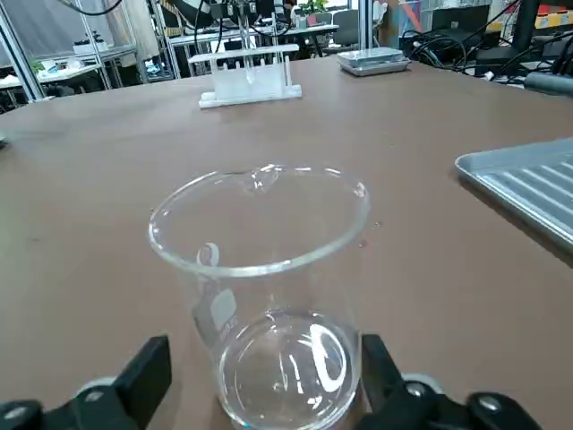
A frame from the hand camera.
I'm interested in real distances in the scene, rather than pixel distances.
Q: Compute the norm of the vector from pixel column 6, row 280 to pixel column 213, row 351. Roughly is fine. Reply in plain English.
A: distance from pixel column 6, row 280 to pixel column 213, row 351 is roughly 20cm
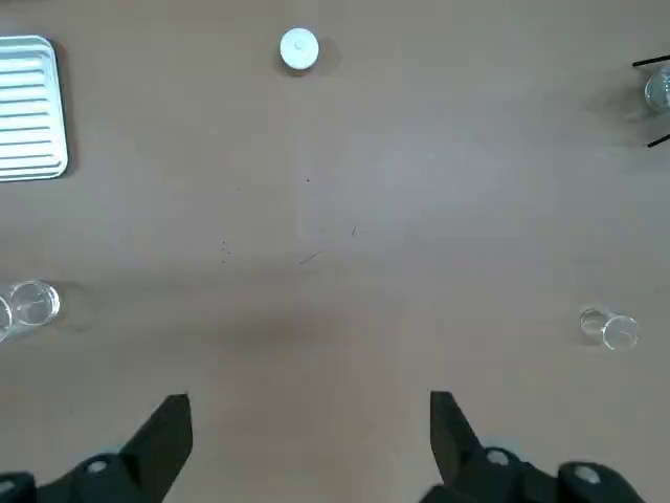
Q: Compute the norm of the vector from pixel column 505, row 351 to pixel column 235, row 476. Roughly is fine. Reply in plain English.
A: distance from pixel column 505, row 351 to pixel column 235, row 476 is roughly 46cm
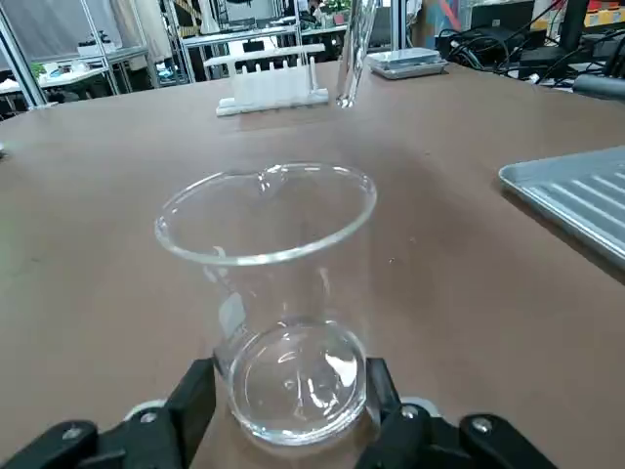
Q: Compute the norm of the vector from pixel column 558, row 205 to pixel column 331, row 110. Roughly is fine. Reply in plain English.
A: distance from pixel column 558, row 205 to pixel column 331, row 110 is roughly 45cm
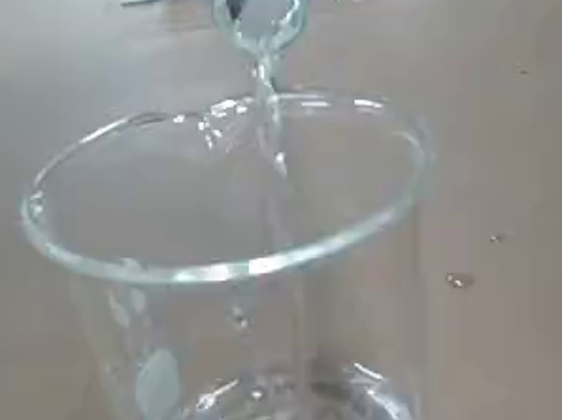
Q: Compute the norm of the vector from pixel column 206, row 270 to pixel column 106, row 142. Roughly is fine. Reply in plain English.
A: distance from pixel column 206, row 270 to pixel column 106, row 142 is roughly 4cm
